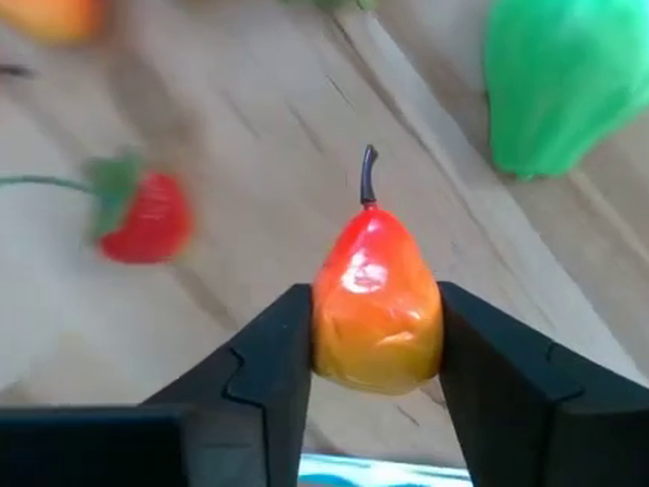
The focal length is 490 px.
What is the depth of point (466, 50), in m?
0.133
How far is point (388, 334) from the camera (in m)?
0.088
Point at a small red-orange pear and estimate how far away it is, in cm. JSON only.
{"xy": [377, 304], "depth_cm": 9.0}
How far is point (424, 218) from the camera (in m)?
0.144
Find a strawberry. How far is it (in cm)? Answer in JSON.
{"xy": [143, 217], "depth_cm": 13.1}
